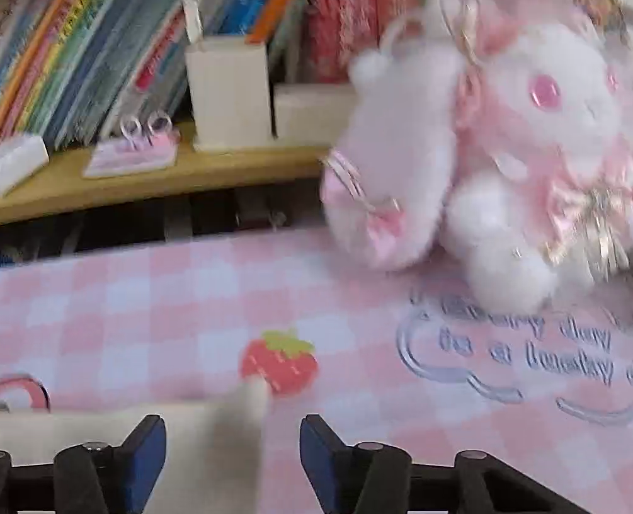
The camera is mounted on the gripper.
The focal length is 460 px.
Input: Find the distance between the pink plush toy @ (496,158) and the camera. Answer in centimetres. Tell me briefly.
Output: The pink plush toy @ (496,158) sits 22.2cm from the camera.
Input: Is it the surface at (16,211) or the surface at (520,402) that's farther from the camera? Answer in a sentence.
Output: Comparing the surface at (16,211) with the surface at (520,402), the object at greater depth is the surface at (16,211).
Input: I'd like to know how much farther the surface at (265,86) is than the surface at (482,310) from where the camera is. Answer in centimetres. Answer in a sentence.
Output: Along the optical axis, the surface at (265,86) is offset behind the surface at (482,310) by 3.9cm.
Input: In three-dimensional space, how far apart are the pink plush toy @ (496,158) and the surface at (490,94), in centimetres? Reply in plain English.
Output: Straight-line distance, the pink plush toy @ (496,158) to the surface at (490,94): 3.2cm.
